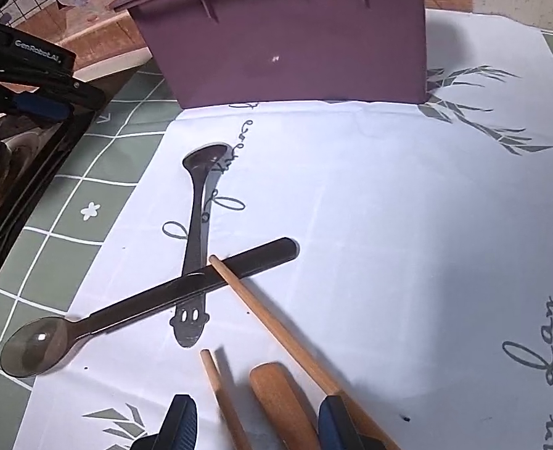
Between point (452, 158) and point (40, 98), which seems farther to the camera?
point (40, 98)

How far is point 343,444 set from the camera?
0.081 meters

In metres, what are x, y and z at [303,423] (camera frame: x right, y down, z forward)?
(0.010, 0.068, 0.118)

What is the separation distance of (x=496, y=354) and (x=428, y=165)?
103 mm

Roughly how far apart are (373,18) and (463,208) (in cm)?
11.5

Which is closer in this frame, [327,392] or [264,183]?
[327,392]

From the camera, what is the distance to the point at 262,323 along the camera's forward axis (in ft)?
0.502

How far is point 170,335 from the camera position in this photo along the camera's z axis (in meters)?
0.159

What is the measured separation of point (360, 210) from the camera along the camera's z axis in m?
0.179

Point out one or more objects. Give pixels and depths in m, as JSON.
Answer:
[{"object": "tablecloth", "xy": [444, 258], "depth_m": 0.152}, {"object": "steel spoon", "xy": [195, 233], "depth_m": 0.195}, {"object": "wooden spoon", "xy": [290, 431], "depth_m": 0.116}, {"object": "grey spoon", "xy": [111, 320], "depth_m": 0.171}]

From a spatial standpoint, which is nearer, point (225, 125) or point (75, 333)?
point (75, 333)

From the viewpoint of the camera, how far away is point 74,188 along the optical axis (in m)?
0.248

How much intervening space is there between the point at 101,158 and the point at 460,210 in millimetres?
243

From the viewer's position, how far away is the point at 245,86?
0.252m

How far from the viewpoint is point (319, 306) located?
0.499 ft

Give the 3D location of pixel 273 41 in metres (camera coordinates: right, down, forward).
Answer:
(-0.001, -0.116, 0.218)

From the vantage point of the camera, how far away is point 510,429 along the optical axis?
4.01 inches

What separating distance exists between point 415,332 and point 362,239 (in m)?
0.049
